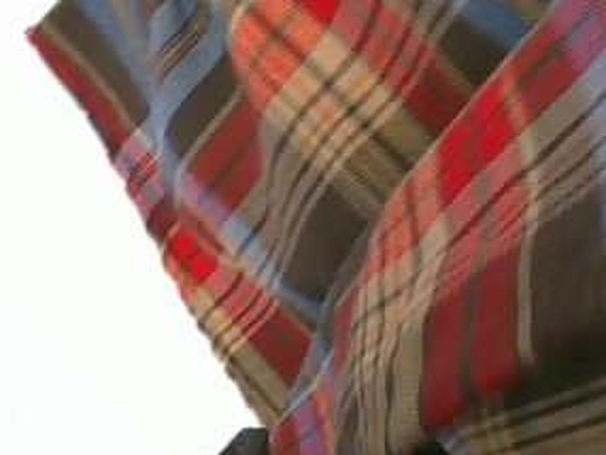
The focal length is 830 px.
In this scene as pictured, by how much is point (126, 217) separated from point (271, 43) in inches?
4.67

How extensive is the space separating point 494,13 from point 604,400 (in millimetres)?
71

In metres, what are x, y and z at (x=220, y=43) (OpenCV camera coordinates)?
(-0.020, -0.045, 0.213)

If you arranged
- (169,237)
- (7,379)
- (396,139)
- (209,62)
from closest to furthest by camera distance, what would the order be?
(396,139) < (209,62) < (169,237) < (7,379)

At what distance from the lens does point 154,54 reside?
9.00 inches

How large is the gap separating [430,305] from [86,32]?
166mm

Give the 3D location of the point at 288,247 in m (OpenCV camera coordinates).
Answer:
(-0.004, 0.005, 0.212)

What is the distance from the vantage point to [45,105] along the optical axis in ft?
1.02

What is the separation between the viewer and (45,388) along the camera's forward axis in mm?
343

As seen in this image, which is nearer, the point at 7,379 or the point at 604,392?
the point at 604,392

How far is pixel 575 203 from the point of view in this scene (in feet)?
0.41

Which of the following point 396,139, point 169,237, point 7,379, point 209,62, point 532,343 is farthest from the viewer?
point 7,379

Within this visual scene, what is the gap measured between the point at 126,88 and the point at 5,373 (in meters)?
0.17

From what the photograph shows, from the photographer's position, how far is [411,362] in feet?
0.44

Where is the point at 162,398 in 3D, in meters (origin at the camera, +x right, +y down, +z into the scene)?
(-0.051, 0.062, 0.299)

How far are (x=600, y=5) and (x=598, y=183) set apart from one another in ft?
0.09

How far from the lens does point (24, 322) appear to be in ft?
1.13

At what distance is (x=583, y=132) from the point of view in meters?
0.13

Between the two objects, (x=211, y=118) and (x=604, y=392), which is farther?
(x=211, y=118)

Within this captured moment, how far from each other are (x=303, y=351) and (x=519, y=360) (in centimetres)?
11.9

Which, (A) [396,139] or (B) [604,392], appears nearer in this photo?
(B) [604,392]

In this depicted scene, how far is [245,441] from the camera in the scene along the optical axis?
0.13 metres

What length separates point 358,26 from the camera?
179 mm
